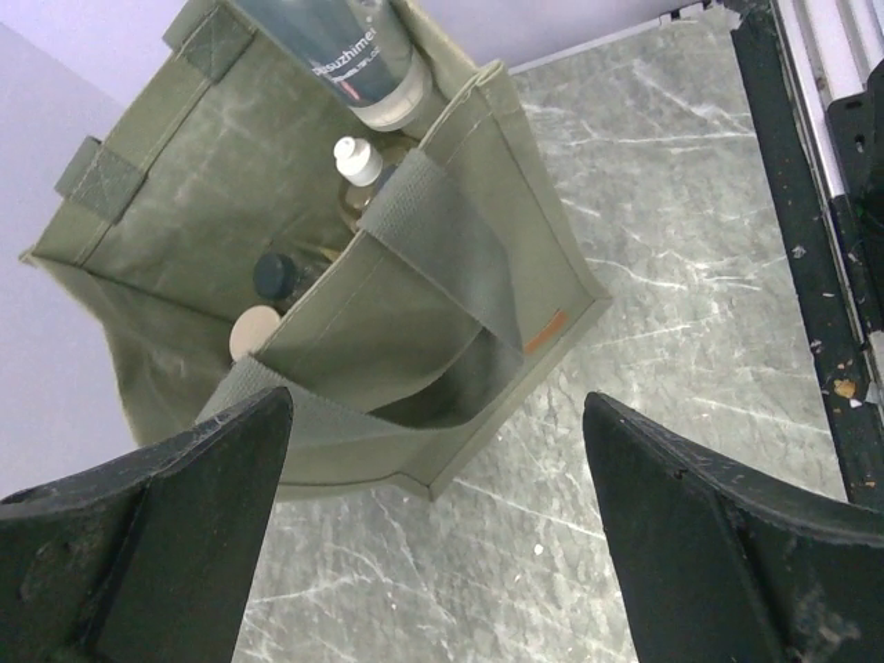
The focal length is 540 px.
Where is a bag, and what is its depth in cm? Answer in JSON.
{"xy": [462, 290], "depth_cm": 26.7}
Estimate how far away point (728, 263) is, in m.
0.444
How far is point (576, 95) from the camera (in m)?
0.546
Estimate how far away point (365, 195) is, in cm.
42.3
